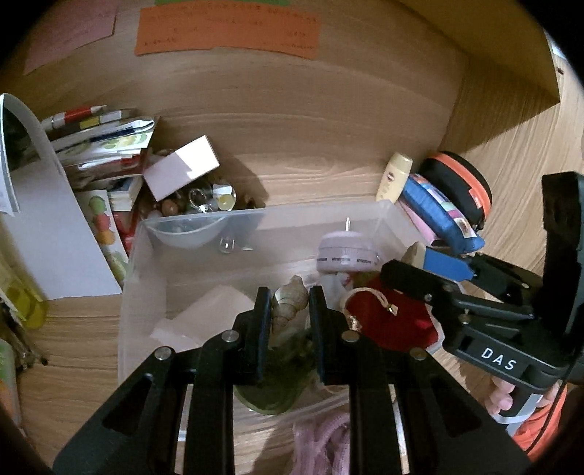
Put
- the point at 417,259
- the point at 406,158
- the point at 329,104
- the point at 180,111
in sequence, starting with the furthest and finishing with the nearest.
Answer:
the point at 406,158
the point at 329,104
the point at 180,111
the point at 417,259

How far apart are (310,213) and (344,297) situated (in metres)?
0.09

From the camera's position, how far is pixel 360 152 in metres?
0.33

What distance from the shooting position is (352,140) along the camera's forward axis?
309 mm

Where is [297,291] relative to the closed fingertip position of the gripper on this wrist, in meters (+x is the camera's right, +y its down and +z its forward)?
(0.003, -0.004, -0.010)

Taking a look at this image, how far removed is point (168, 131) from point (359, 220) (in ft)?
0.79

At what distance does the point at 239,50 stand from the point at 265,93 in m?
0.06

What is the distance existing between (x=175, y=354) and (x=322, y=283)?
14.1 centimetres

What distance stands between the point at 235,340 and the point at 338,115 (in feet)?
0.98

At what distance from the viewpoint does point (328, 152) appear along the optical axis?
31.1 cm

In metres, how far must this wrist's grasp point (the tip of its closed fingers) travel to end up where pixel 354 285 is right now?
0.07

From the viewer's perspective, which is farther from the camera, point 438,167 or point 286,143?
point 438,167

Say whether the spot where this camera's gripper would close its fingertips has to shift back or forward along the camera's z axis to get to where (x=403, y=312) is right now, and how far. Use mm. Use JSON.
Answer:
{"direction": "forward", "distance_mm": 25}

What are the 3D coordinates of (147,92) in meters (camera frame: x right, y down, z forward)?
(-0.156, -0.156, 0.168)

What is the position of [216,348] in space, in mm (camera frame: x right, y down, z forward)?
(-27, 40, 70)

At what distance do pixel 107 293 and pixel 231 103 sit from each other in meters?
0.25

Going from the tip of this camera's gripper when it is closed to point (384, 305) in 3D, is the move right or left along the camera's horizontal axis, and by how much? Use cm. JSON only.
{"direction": "right", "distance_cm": 6.9}

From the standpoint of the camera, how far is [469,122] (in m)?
0.28

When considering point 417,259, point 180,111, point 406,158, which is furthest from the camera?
point 406,158

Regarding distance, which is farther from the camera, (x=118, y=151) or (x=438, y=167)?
(x=438, y=167)

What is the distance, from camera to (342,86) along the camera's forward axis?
0.801 ft

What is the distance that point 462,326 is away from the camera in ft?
0.23

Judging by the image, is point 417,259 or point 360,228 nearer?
point 417,259

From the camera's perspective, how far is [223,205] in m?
0.22

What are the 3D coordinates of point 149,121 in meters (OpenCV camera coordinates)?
(-0.122, -0.098, 0.145)

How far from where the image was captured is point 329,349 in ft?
0.24

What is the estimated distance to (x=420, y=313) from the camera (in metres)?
0.16
